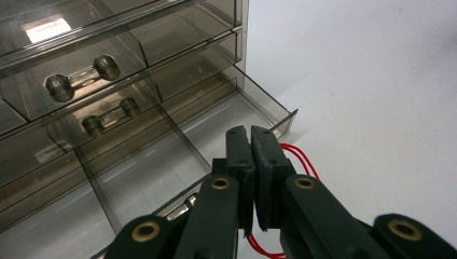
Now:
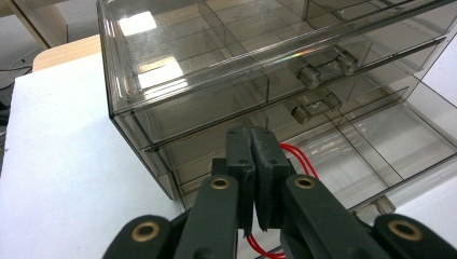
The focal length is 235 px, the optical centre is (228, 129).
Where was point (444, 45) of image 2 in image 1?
[245, 36]
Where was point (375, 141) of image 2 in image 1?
[211, 136]
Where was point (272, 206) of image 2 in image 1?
on the gripper
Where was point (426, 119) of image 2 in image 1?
[258, 106]
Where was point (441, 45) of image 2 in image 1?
[242, 36]
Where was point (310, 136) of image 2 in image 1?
[147, 142]
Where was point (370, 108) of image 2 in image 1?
[209, 102]
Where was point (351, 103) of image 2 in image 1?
[191, 100]
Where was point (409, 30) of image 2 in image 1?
[184, 26]
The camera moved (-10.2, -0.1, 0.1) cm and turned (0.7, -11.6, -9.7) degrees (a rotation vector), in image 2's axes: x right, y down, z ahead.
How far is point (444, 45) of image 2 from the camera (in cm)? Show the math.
Match in image 1: (245, 36)
Lens distortion: small
With the camera's turn undone = (245, 36) rotated by (-0.7, 11.6, 9.7) degrees = (310, 44)
Parallax in x = 310 − 444 = -134 px
Pixels from centre = 310 − 228 = 82 px
Depth = (focal length × move right − pixels from centre × move ahead) ÷ parallax = (235 × (-10.2) − 82 × 0.1) ÷ (-134) = (-2397 − 8.2) ÷ (-134) = -2405.2 ÷ (-134) = 17.9 cm
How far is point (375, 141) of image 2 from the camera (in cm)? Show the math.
Match in image 1: (211, 136)
Lens distortion: small
With the camera's turn undone = (211, 136) rotated by (-0.7, 11.6, 9.7) degrees = (257, 140)
Parallax in x = 257 − 375 = -118 px
Pixels from centre = 257 − 228 = 29 px
Depth = (focal length × move right − pixels from centre × move ahead) ÷ parallax = (235 × (-10.2) − 29 × 0.1) ÷ (-118) = (-2397 − 2.9) ÷ (-118) = -2399.9 ÷ (-118) = 20.3 cm
